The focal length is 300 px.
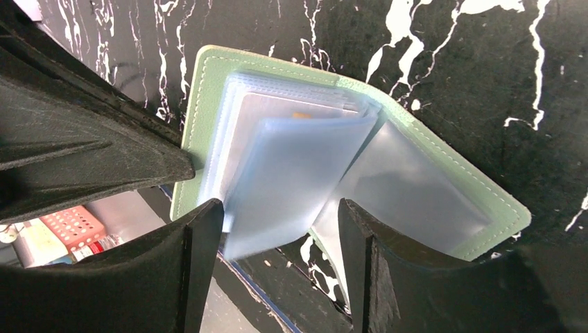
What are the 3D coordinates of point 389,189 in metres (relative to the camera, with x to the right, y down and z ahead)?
(0.046, 0.009, 0.145)

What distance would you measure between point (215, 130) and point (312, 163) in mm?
44

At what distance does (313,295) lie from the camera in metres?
0.224

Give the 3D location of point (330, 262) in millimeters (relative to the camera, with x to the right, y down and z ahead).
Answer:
(24, 61, 198)

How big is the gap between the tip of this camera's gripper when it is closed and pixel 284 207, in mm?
4

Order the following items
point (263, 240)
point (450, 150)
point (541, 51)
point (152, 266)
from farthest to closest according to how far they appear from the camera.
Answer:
point (263, 240)
point (450, 150)
point (541, 51)
point (152, 266)

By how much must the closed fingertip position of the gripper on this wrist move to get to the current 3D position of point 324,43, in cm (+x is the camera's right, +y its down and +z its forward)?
(2.3, -8.1, 0.2)

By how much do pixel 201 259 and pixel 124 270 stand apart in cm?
5.0

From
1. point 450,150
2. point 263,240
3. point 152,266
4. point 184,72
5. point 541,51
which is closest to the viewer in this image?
point 152,266

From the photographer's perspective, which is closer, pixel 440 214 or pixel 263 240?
pixel 440 214

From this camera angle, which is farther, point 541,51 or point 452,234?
point 452,234

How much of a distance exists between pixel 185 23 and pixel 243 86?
0.151m

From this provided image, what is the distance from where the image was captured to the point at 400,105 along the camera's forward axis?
5.30 inches

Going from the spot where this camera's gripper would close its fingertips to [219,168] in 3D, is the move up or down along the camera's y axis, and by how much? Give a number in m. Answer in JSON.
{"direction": "up", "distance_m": 0.018}

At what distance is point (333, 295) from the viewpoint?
206 millimetres

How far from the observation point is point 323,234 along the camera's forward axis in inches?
7.38

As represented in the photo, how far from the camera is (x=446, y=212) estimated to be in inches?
5.16

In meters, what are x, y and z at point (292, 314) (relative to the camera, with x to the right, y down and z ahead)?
(-0.002, 0.123, 0.253)

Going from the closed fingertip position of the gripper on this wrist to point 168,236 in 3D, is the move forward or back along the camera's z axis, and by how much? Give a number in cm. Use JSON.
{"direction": "back", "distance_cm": 5.6}

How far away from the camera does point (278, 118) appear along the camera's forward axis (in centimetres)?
11.7

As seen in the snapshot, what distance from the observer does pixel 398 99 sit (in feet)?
0.441

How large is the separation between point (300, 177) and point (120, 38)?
284 mm

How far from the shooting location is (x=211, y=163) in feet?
0.442

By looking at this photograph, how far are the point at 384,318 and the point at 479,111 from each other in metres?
0.087

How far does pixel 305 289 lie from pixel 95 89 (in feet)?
0.618

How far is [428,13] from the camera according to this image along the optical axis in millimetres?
116
